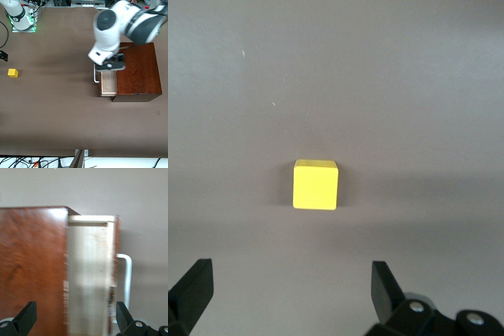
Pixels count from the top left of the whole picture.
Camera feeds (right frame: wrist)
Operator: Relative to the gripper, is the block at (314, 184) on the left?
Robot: No
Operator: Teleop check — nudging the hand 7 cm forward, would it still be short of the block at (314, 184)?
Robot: Yes
